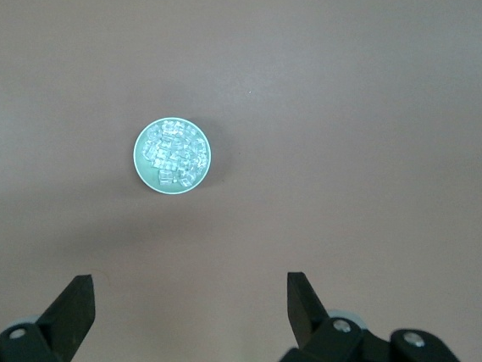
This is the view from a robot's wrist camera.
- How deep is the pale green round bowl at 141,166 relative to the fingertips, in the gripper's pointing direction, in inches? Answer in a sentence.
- Measured along the approach axis, the fingertips are short of the pale green round bowl at 141,166 by 16.7 in.
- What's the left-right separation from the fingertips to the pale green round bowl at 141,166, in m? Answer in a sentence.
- In the left-right direction, the pale green round bowl at 141,166 is displaced from the claw by 0.111 m to the left.
